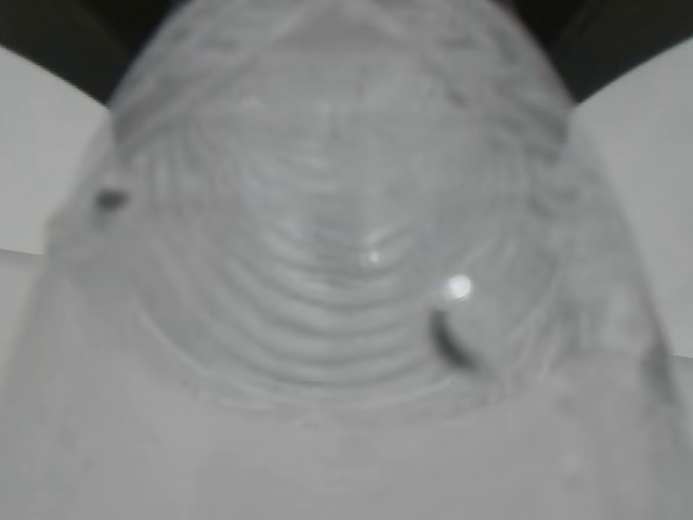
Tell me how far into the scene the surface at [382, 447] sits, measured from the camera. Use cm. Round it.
42 cm
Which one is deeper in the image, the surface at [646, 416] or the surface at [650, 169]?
The surface at [646, 416]
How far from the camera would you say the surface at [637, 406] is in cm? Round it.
48 cm
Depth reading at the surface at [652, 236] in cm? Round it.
40 cm
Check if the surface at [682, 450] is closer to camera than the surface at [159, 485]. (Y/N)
N
